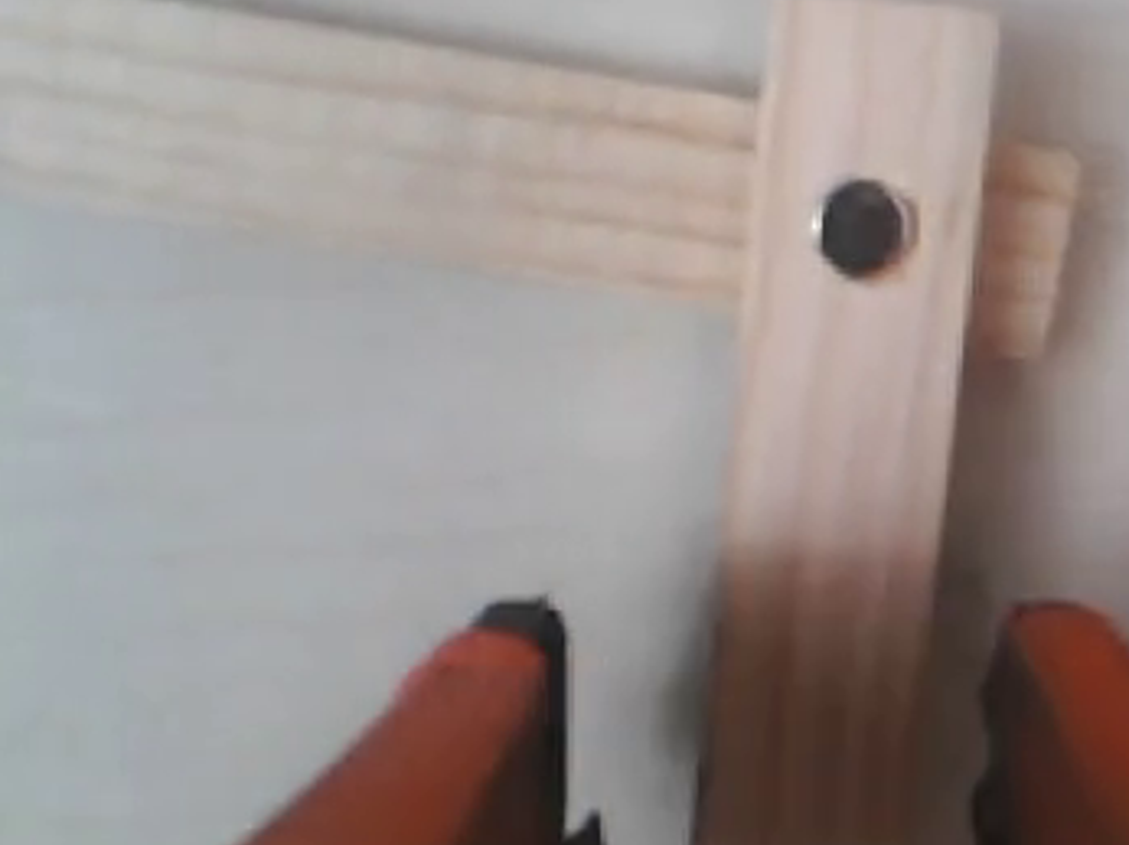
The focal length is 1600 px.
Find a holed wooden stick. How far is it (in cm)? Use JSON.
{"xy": [856, 526], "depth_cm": 12.3}
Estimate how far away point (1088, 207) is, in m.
0.136
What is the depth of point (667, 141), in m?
0.124
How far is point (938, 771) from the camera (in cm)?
13.9
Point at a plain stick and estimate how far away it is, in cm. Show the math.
Pixel: (256, 135)
Endpoints: (234, 226), (267, 16)
Size in the image = sqrt((267 - 234)^2 + (226 - 16)^2) = 213 px
True size: about 1.6 cm
Distance = focal length * true size / size in the image = 1600 * 1.6 / 213 = 12.0 cm
